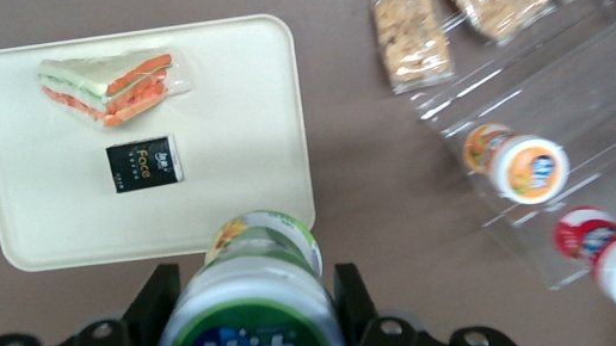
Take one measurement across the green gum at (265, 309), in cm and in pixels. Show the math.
Physical size ≈ 4.4 cm
Edges: (173, 309), (334, 309)
Size in pixels = 334 - 173 = 161 px
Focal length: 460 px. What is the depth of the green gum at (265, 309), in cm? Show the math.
Depth = focal length · physical size / size in pixels = 460 · 4.4 / 161 = 12.6 cm
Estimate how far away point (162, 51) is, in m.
0.521
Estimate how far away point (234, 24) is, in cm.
51.8
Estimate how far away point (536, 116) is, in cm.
52.9
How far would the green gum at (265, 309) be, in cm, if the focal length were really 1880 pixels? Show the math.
Depth = focal length · physical size / size in pixels = 1880 · 4.4 / 161 = 51.4 cm
